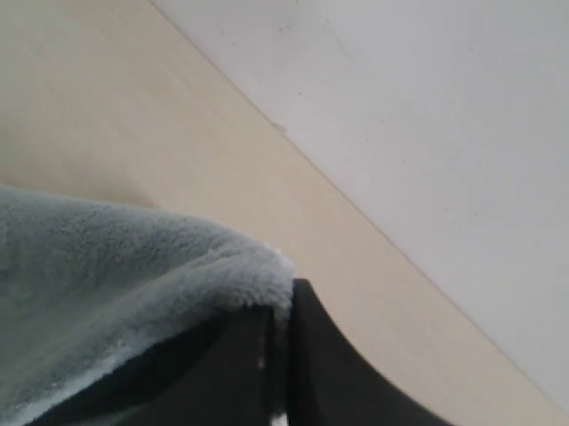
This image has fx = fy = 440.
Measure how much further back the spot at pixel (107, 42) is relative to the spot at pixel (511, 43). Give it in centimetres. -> 11.0 centimetres
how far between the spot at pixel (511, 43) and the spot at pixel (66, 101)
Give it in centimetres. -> 42.5 centimetres
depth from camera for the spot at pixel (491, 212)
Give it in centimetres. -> 51.5 centimetres
